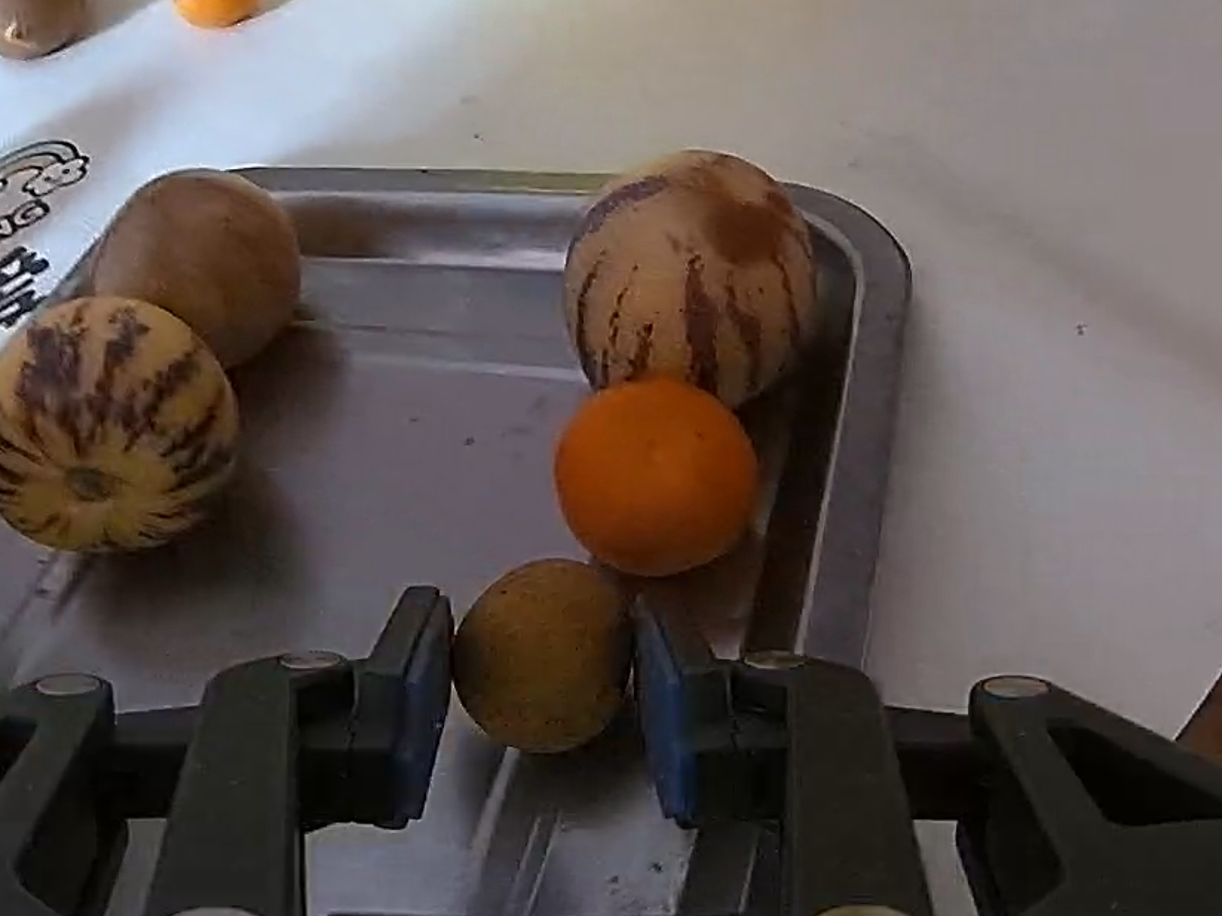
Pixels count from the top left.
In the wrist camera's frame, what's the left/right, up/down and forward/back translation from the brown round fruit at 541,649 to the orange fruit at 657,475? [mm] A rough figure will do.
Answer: 18 millimeters to the right, 17 millimeters up, 42 millimeters forward
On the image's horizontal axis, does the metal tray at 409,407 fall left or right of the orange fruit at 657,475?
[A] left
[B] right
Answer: [A]
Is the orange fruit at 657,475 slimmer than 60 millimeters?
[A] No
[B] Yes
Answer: [B]
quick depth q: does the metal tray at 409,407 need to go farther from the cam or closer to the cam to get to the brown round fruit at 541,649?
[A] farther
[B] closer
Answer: [B]
